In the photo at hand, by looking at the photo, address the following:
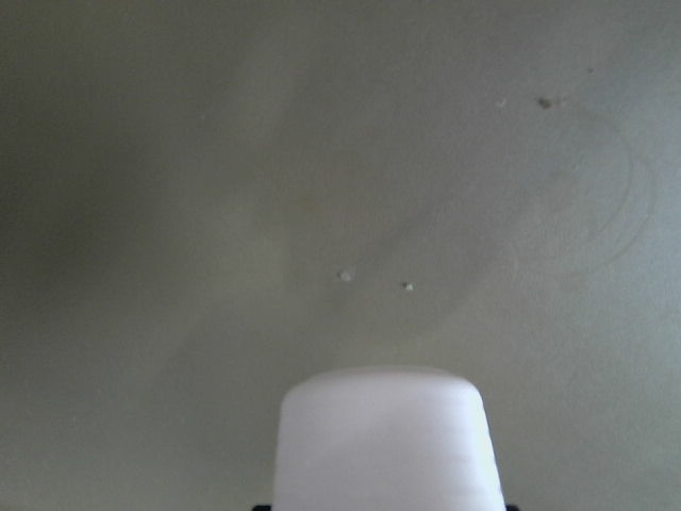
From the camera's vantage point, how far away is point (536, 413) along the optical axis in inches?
9.72

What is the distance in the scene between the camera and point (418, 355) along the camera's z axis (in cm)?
22.0

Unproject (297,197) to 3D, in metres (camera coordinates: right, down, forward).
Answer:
(-0.016, -0.020, 0.177)

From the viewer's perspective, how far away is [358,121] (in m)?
0.164

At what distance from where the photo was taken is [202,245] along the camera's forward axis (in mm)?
184

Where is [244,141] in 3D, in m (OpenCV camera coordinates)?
(-0.033, -0.038, 0.165)

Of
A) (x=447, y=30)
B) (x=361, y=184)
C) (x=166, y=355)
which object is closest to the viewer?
(x=447, y=30)

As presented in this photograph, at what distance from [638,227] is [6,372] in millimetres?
267

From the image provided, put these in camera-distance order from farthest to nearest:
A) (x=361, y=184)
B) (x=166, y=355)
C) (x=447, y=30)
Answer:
(x=166, y=355), (x=361, y=184), (x=447, y=30)

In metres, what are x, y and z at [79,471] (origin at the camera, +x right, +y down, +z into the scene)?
(-0.130, 0.107, 0.242)

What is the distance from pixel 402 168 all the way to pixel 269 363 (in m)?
0.103

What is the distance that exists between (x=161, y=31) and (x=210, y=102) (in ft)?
0.079

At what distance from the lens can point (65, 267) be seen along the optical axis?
0.184 m

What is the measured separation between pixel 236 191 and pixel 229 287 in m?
0.042

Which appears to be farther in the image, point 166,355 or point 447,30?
point 166,355

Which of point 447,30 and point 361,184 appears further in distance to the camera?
point 361,184

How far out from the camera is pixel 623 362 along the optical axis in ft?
0.764

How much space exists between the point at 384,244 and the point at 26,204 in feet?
0.421

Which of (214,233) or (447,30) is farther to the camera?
(214,233)

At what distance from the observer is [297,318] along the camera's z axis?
205 millimetres

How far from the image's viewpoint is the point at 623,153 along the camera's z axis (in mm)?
178

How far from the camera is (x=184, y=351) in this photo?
209 millimetres

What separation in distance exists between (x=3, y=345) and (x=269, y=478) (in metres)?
0.140
